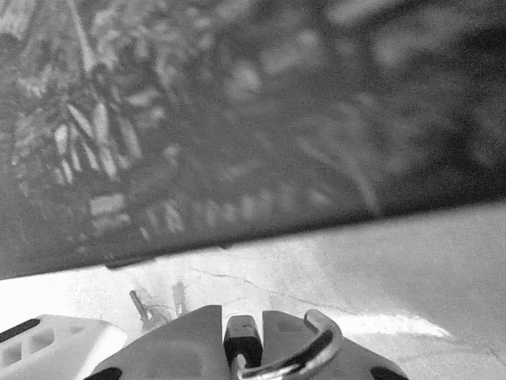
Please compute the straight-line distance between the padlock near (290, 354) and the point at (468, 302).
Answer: ~54mm
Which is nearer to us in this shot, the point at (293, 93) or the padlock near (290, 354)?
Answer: The padlock near (290, 354), by the look of it.
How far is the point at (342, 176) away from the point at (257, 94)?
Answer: My estimate is 39mm.
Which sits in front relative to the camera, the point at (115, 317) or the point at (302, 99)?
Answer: Should be the point at (302, 99).
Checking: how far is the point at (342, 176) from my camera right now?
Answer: I'd say 104mm.
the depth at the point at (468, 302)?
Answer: That's 92mm.
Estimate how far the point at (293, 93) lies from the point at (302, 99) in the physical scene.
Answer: The distance is about 3mm.
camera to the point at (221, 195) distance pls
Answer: About 130mm from the camera.
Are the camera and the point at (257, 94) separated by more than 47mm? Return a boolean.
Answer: True
